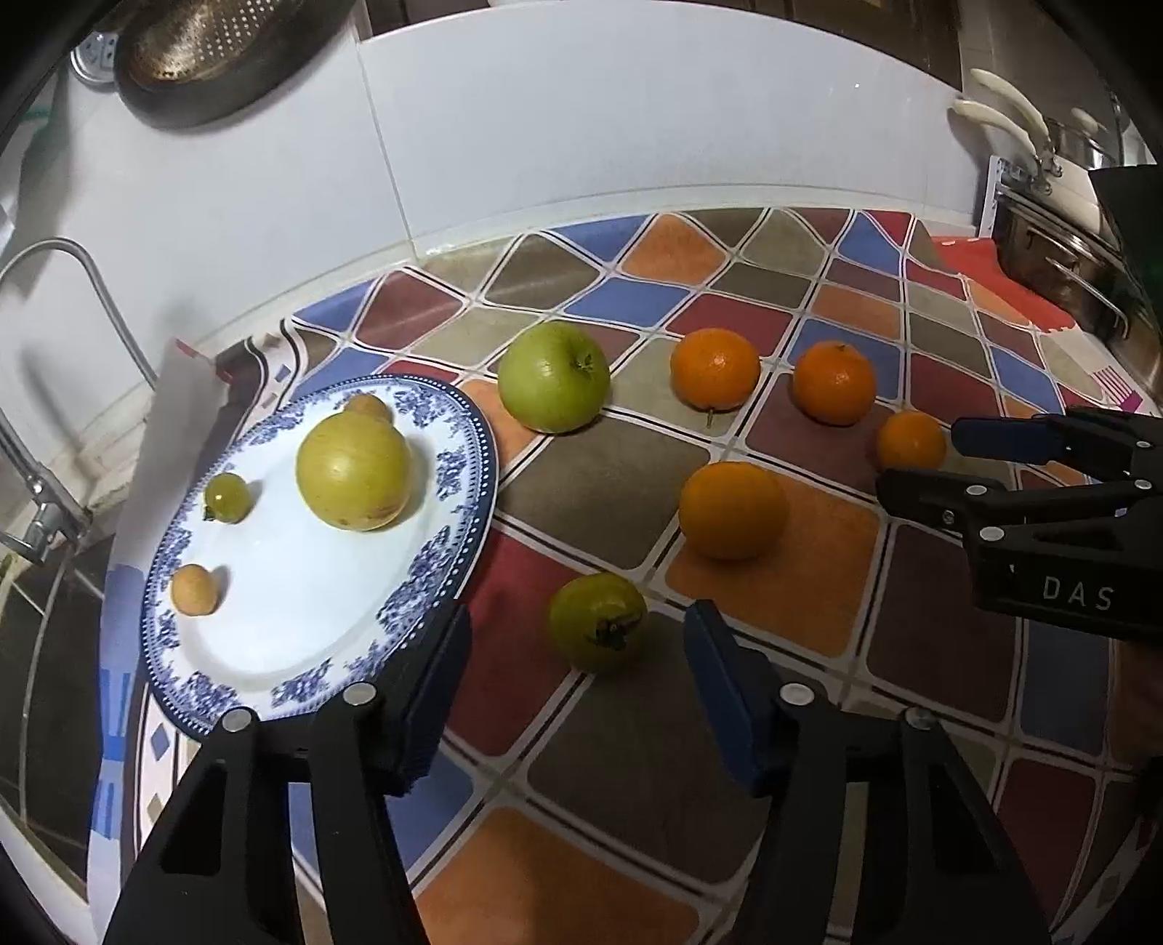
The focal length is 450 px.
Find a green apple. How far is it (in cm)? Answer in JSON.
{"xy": [554, 376], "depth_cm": 17.5}
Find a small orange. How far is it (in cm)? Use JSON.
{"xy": [910, 440], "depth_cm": 14.2}
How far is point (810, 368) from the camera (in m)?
0.175
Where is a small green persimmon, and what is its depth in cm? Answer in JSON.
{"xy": [597, 621], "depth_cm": 11.6}
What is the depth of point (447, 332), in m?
0.296
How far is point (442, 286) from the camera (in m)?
0.309
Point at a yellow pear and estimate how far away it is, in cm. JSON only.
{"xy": [355, 471], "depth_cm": 15.3}
